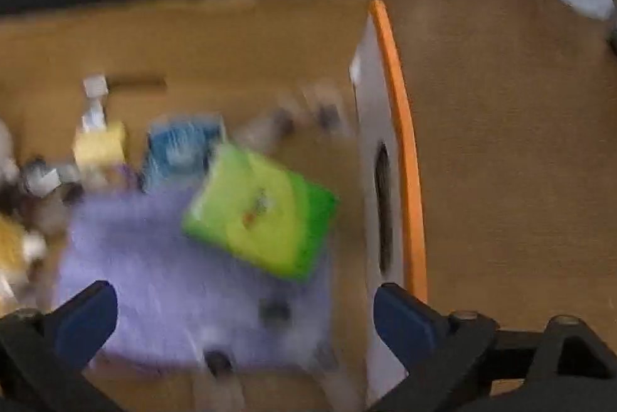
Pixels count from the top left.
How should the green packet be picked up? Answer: Grip it gently by its opposite sides so that it isn't crushed, and lift it straight up.
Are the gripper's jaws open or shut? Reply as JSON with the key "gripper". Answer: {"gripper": "open"}
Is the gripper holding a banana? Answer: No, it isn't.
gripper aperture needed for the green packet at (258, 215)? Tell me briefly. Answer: About 6.5 cm across.
